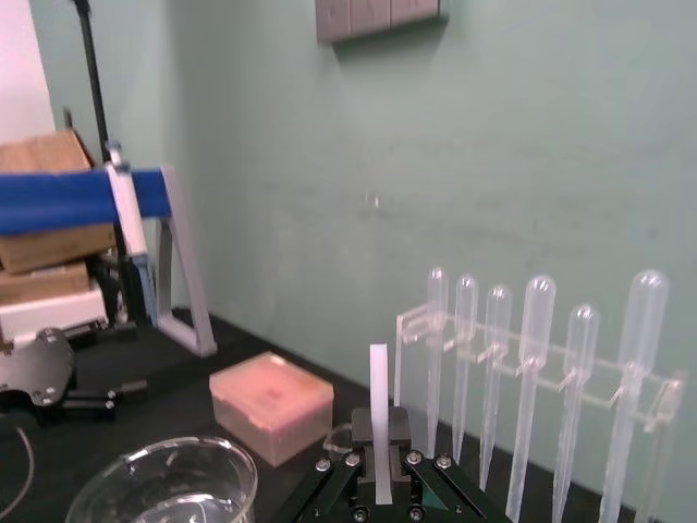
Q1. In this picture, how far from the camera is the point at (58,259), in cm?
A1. Approximately 157.2 cm.

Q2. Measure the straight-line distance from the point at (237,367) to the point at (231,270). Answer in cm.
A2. Approximately 79.0 cm.

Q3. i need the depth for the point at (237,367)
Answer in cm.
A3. Approximately 49.4 cm.

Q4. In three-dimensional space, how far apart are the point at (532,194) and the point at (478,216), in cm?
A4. Approximately 9.1 cm.

